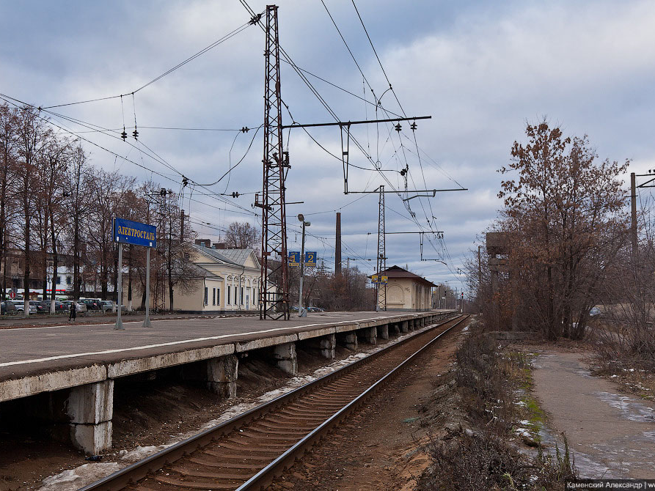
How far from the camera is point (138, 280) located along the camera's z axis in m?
51.8

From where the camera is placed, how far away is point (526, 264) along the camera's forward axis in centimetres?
2317

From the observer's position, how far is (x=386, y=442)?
8.95m

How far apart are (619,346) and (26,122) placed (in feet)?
119

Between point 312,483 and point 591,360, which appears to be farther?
point 591,360

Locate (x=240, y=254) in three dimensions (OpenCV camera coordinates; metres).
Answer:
(-10.28, 1.08, 69.31)

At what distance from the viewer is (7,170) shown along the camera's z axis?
3449 centimetres

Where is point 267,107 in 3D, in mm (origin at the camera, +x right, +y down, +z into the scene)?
(-2451, -5642, 23968)

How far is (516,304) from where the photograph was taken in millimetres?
26127

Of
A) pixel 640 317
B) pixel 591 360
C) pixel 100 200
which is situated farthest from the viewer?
pixel 100 200

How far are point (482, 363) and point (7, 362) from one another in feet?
31.8

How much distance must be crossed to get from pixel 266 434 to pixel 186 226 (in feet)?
145

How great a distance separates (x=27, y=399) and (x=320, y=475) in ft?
13.5

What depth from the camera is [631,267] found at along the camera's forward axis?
1375 centimetres

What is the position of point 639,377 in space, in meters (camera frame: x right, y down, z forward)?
(6.51, 2.76, 12.08)

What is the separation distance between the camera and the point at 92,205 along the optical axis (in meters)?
43.6

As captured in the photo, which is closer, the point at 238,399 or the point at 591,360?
the point at 238,399

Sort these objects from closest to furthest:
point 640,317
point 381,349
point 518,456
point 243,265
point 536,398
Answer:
point 518,456 → point 536,398 → point 640,317 → point 381,349 → point 243,265

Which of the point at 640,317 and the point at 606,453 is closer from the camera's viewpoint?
the point at 606,453

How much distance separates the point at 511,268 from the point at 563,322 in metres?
3.13

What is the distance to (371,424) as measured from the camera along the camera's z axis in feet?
33.8

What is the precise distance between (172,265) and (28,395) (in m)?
46.9

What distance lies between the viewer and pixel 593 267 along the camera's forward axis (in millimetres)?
21717
